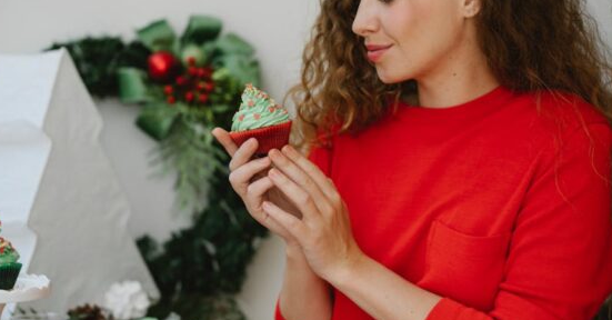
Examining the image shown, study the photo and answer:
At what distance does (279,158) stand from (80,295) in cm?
113

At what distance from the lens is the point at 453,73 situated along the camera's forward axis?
5.24 ft

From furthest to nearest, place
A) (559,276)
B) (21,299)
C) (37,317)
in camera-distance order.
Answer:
(37,317) > (21,299) > (559,276)

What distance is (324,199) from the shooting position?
1429 millimetres

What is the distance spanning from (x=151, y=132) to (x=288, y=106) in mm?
400

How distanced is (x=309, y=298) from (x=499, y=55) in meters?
0.48

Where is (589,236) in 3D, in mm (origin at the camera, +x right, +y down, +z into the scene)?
(394, 106, 1427)

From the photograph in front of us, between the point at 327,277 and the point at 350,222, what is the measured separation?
0.36 feet

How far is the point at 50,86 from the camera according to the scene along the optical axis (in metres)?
2.35

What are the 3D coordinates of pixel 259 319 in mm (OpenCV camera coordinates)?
(-134, 457, 2918)

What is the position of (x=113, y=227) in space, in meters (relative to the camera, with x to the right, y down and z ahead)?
(-0.47, 0.16, 2.48)

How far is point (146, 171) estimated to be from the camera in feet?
9.20

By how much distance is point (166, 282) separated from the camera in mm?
2692

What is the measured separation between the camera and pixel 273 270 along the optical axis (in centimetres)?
291

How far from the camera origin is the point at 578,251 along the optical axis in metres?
1.42

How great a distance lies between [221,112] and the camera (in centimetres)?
269

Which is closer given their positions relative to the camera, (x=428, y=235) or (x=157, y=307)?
(x=428, y=235)

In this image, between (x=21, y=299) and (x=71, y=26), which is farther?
(x=71, y=26)

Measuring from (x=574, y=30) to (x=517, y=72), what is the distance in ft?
0.47

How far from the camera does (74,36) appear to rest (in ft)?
9.09

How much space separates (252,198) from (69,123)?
1.07 m

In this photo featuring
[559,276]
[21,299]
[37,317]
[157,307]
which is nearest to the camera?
[559,276]

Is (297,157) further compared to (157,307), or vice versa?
(157,307)
